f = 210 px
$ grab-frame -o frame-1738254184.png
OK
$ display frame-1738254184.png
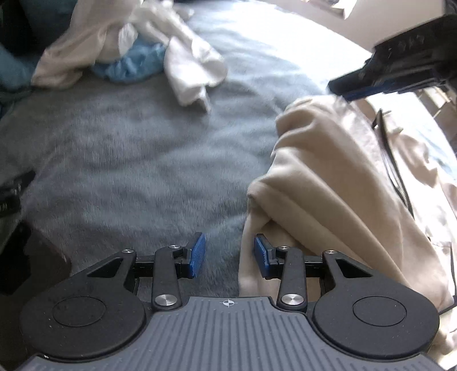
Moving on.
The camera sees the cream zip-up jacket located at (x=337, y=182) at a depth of 15.3 centimeters.
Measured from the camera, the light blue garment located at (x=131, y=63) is 27.0 centimeters away.
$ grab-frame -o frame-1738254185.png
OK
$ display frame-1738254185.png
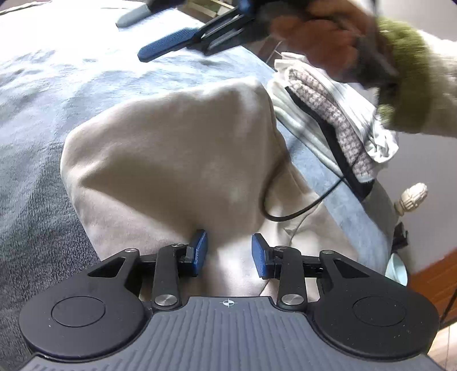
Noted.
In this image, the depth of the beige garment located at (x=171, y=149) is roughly 14.8 centimeters.
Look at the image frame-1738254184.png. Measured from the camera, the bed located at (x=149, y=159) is 21.0 centimeters away.
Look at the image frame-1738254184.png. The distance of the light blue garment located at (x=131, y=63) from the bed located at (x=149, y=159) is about 19.2 centimeters.
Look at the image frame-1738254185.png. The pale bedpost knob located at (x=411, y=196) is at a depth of 55.1 centimeters.
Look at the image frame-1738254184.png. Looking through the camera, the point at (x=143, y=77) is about 28.3 centimeters away.
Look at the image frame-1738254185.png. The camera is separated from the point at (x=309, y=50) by 13.3 centimeters.
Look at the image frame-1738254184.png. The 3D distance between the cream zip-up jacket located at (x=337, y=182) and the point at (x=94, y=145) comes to 24.5 centimeters.
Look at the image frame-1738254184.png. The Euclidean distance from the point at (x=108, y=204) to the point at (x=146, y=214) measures 3.9 centimeters.
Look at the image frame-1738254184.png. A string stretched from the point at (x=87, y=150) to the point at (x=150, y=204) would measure 10.3 centimeters.
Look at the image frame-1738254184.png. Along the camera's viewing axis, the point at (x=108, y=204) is 17.3 centimeters out.
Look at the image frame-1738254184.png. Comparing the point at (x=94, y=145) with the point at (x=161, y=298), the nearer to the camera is the point at (x=161, y=298).
